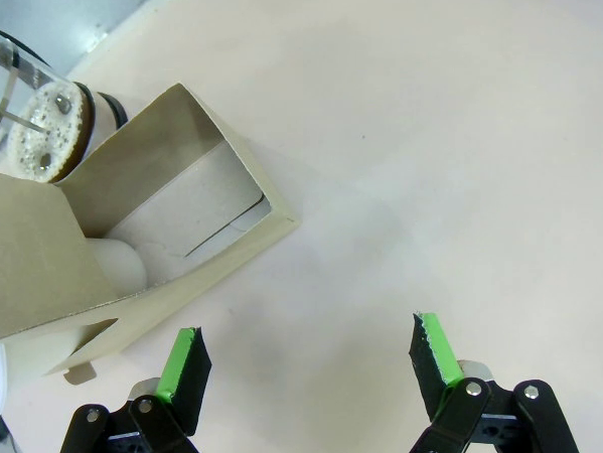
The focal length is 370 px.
farther one between pixel x=498, y=104 and pixel x=193, y=32	pixel x=193, y=32
the cardboard carrier at x=182, y=188 range from camera	10 in
pixel x=329, y=102 camera range	10 in
viewer distance to pixel x=161, y=203	10 in
true distance pixel x=560, y=68 to the cardboard carrier at x=182, y=188	13 in
Euclidean distance pixel x=193, y=32 to pixel x=552, y=45	12 in
camera range to pixel x=560, y=68	9 in
depth reading for pixel x=232, y=66	10 in
